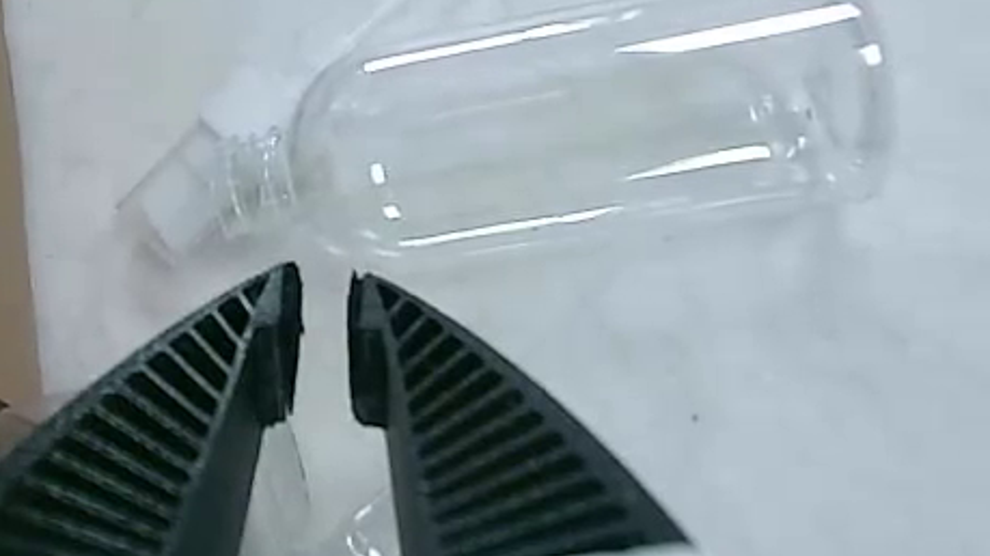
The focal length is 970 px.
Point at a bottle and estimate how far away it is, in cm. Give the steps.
Pixel: (734, 93)
Opposite edges: (140, 185), (887, 72)
Size in pixels = sqrt((887 - 140)^2 + (185 - 72)^2) = 755 px
Actual size ≈ 15.4 cm
Depth = focal length * actual size / size in pixels = 970 * 15.4 / 755 = 19.8 cm
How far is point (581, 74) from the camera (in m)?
0.207
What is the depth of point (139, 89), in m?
0.229
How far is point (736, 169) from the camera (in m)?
0.190
